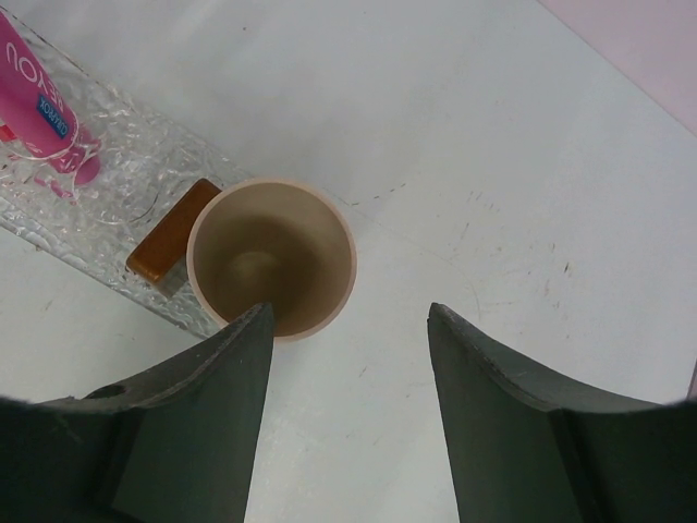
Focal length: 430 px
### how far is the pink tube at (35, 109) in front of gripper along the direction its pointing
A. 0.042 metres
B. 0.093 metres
B. 0.093 metres

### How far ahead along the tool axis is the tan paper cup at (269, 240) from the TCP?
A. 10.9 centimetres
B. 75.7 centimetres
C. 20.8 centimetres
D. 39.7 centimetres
A. 10.9 centimetres

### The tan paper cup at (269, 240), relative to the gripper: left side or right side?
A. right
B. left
B. left

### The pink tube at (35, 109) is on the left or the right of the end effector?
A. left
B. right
A. left

